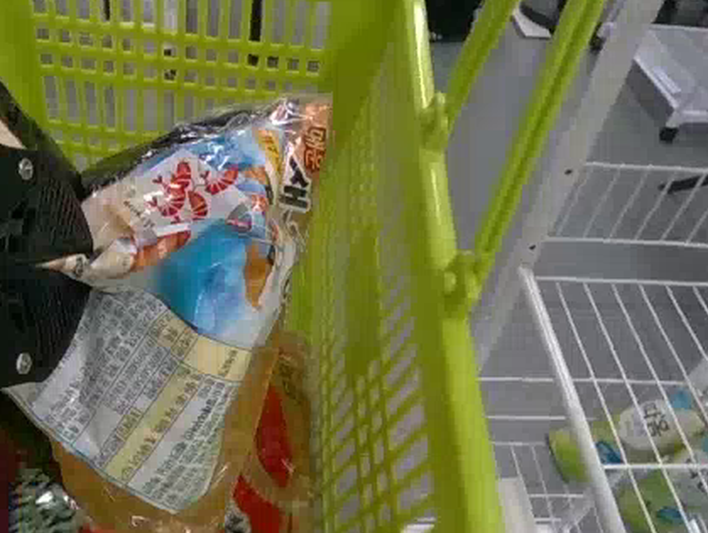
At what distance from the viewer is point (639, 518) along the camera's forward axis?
0.705 m

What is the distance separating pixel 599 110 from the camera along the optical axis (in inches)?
17.75

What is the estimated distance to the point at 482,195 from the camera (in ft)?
5.643

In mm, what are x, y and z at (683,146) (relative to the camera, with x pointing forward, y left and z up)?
(1974, -949, 348)

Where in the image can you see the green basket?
(399, 12)

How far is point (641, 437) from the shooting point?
68.2 cm

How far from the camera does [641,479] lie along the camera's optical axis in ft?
2.246

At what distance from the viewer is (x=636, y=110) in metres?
2.084

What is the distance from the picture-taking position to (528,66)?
2.228 metres

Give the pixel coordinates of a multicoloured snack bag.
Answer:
(213, 241)

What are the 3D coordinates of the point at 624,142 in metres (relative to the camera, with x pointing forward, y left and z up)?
(1.962, -0.776, 0.357)

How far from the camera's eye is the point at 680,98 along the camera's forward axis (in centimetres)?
203.0
